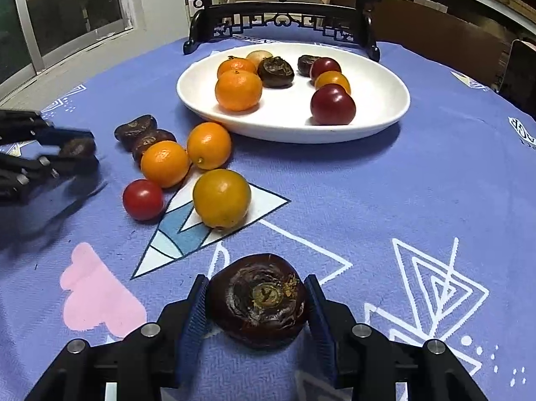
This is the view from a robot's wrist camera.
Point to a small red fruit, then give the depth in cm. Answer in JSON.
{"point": [143, 199], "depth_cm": 15.7}
